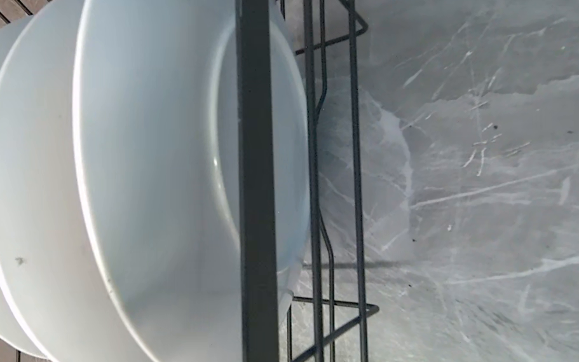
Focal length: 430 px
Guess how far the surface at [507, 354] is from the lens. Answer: Around 21.3 centimetres.
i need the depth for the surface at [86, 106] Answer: Around 10.9 centimetres.
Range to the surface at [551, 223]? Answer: Around 20.8 centimetres.
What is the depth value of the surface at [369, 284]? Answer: Around 24.7 centimetres.
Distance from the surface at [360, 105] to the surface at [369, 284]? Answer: Around 9.6 centimetres.
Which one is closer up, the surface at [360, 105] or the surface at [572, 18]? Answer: The surface at [572, 18].
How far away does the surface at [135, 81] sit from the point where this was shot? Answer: Around 11.8 centimetres.
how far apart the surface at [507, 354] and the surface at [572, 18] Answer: Around 14.5 centimetres.
